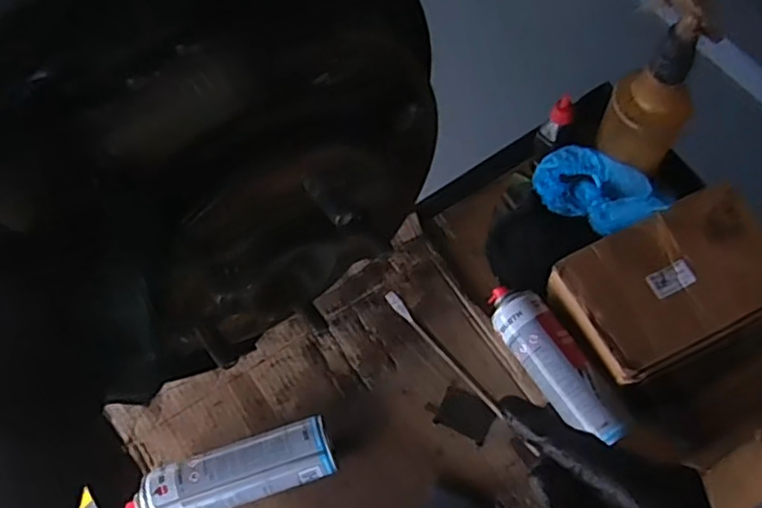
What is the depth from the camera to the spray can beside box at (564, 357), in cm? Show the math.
Opposite edges: (498, 287), (616, 443)
True size across the view ≈ 22.1 cm
Apparent size = √((616 − 498)² + (443 − 287)²) = 196 px
Focal length ≈ 640 px
Distance from the camera = focal length × true size ÷ apparent size = 640 × 22.1 ÷ 196 = 72.2 cm
